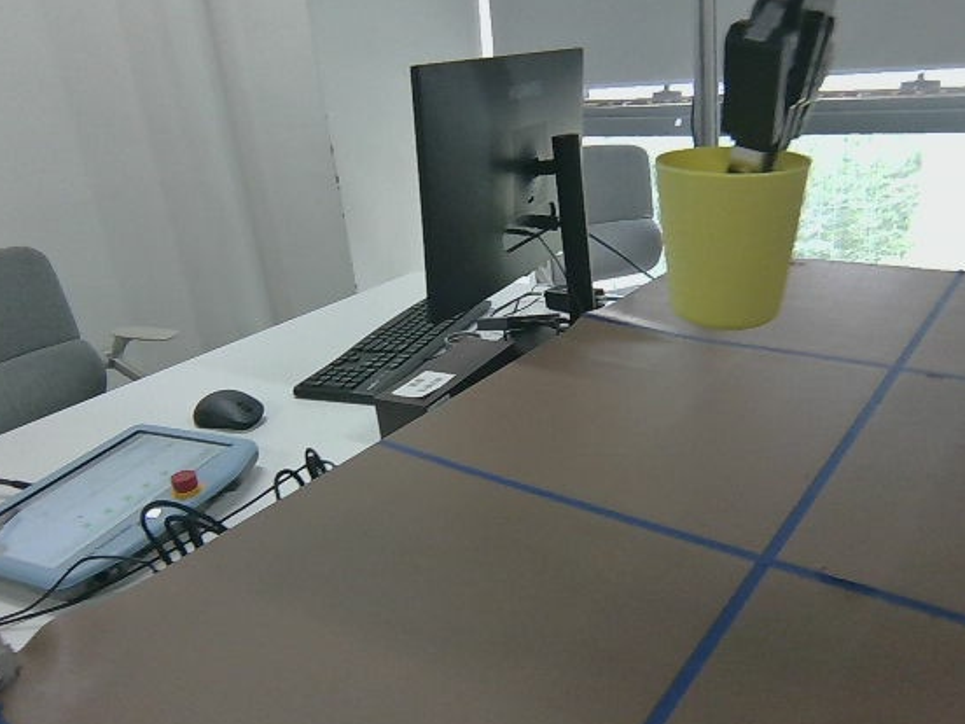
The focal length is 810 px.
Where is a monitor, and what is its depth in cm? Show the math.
Pixel: (497, 119)
Edges: (496, 57), (505, 286)
Span in the image = sqrt((505 - 496)^2 + (286 - 57)^2) = 229 px
True span ≈ 31.5 cm
Depth = focal length * true span / span in the image = 810 * 31.5 / 229 = 111.4 cm
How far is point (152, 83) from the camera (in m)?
2.490
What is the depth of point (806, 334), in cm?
98.0
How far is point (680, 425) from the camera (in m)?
0.799
